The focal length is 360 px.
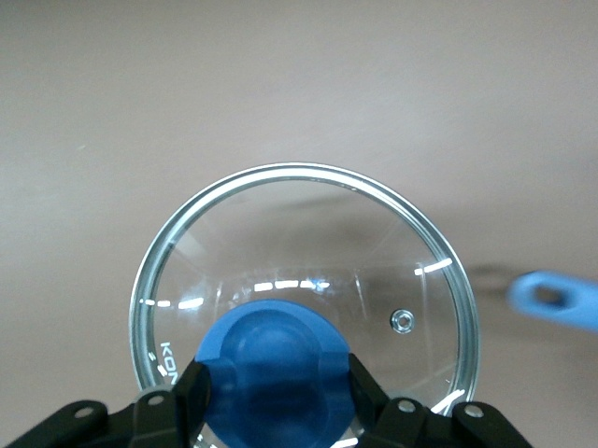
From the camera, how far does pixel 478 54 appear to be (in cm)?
30.8

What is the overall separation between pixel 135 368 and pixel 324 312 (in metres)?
0.16

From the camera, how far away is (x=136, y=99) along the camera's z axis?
1.155 ft

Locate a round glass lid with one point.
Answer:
[308, 224]

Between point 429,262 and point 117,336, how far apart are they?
0.33 meters

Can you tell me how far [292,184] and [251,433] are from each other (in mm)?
209

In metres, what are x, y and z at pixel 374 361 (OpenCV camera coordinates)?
(0.064, 0.118, 0.318)

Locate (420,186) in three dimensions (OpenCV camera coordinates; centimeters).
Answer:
(10.7, -3.8, 32.9)

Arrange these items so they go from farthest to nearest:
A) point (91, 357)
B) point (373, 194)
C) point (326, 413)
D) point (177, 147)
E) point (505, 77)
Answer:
1. point (91, 357)
2. point (177, 147)
3. point (505, 77)
4. point (373, 194)
5. point (326, 413)

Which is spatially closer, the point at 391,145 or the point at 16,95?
the point at 391,145

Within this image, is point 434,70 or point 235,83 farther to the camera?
point 235,83

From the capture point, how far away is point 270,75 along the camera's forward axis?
33.3 centimetres

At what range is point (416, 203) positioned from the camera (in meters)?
0.33

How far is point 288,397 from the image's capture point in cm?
13.1

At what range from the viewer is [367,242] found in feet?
1.02

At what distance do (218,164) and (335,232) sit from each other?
0.437ft

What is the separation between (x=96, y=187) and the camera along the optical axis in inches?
14.54

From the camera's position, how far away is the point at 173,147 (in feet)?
1.16
